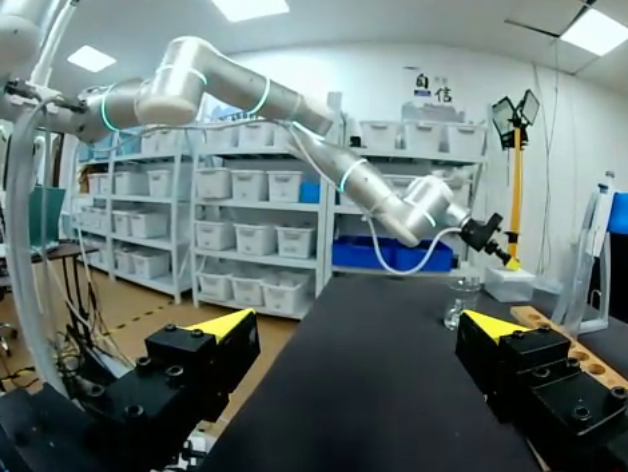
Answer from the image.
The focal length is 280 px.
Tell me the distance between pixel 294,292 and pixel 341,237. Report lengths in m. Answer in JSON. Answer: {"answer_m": 0.63}
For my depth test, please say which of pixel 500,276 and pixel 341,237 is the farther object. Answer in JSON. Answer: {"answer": "pixel 341,237"}
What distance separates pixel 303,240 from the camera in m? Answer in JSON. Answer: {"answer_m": 2.11}
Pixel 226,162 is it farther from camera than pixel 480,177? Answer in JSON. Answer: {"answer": true}
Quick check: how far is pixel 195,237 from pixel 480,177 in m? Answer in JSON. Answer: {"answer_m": 2.47}
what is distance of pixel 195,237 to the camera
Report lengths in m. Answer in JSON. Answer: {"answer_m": 2.31}
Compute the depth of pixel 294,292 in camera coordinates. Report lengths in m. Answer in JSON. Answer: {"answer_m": 2.13}
